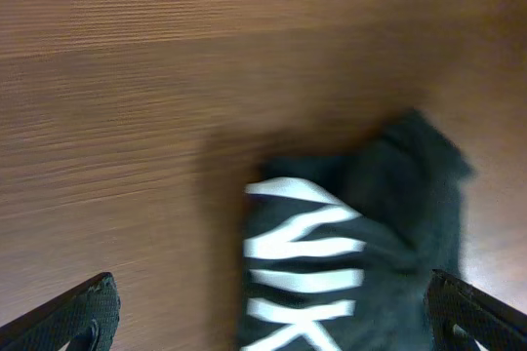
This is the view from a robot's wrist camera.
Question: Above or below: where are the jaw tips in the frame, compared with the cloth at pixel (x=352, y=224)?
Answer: below

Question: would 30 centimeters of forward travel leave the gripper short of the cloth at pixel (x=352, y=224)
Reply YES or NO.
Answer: NO

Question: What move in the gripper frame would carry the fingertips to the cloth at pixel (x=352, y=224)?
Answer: 5.9 centimeters right / 6.5 centimeters down / 12.7 centimeters forward

